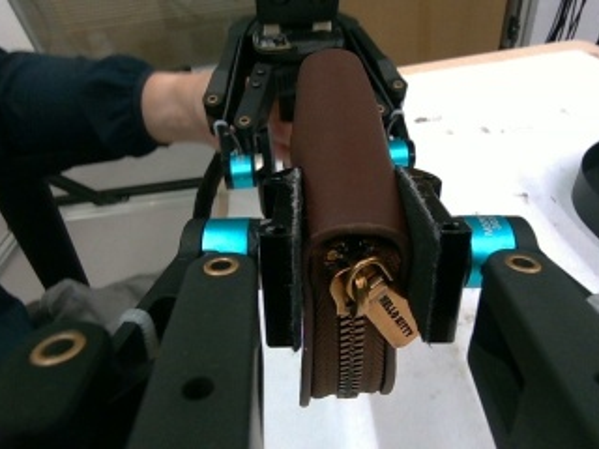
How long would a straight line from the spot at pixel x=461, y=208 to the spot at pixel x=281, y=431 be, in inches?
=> Roughly 8.9 in
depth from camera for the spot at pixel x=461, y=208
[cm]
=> Roughly 33.9 cm
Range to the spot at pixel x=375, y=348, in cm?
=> Roughly 10.7 cm
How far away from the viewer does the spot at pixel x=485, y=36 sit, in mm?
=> Roughly 1788 mm
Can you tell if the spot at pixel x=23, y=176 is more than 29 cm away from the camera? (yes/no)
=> Yes
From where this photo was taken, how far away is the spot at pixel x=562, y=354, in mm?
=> Roughly 54 mm
